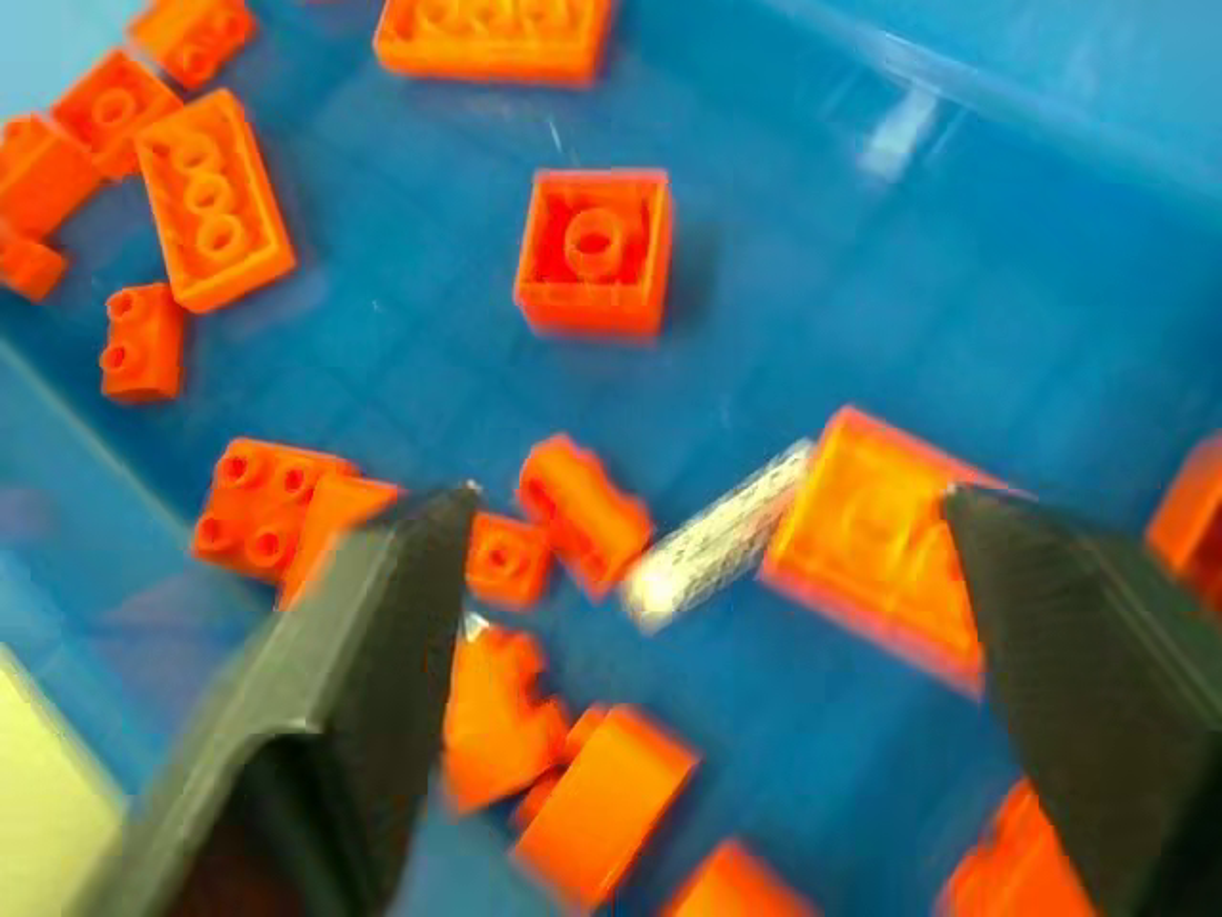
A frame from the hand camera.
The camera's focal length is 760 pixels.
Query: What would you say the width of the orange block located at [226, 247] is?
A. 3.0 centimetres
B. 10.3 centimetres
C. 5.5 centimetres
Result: A
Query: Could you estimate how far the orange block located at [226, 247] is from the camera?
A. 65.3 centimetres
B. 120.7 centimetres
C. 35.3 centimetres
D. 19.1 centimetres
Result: D
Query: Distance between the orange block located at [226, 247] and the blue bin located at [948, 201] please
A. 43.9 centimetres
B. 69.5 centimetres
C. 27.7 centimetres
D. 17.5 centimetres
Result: D
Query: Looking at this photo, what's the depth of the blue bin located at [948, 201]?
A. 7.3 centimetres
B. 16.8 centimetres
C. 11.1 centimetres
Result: B
